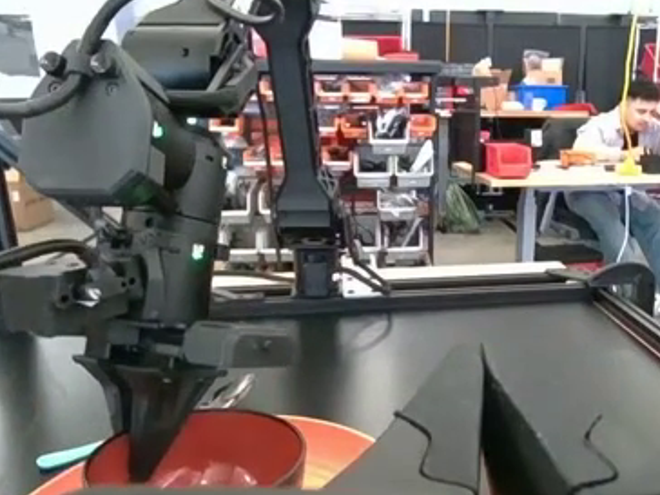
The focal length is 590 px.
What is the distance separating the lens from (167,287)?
346 mm

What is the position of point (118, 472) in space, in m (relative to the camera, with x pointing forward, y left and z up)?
(0.352, 0.120, -0.130)

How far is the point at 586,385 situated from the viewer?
0.52 m

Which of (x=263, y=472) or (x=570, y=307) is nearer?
(x=263, y=472)

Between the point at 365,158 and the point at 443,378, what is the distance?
7.259 feet

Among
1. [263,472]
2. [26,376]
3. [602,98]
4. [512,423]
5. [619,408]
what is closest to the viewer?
[512,423]

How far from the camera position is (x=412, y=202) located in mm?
2318

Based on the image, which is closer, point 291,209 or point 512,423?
point 512,423

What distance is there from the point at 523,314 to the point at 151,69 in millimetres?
513

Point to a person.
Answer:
(644, 135)

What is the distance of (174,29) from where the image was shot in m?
0.37

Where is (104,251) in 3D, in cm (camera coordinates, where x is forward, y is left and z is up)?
(33.4, 11.9, -0.2)

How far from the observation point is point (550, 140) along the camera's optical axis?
2685mm

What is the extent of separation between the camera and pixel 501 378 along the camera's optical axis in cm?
8.6

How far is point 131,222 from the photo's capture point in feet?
1.16

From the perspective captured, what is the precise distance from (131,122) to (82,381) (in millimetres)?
385

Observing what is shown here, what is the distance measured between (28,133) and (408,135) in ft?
6.66

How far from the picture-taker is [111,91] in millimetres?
297
